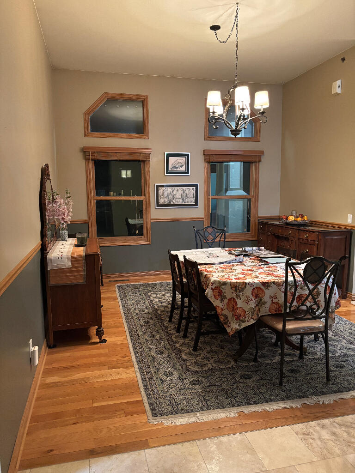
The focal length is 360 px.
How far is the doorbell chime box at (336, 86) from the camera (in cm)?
507.6
